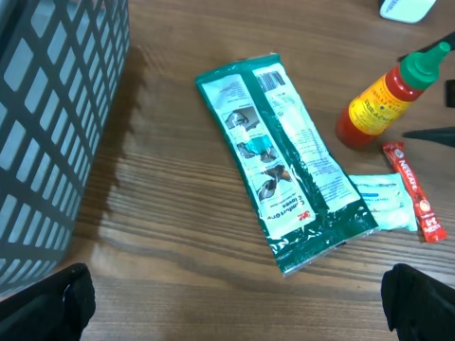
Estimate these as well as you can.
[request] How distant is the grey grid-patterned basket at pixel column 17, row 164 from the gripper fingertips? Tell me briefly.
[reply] 17.4 cm, roughly.
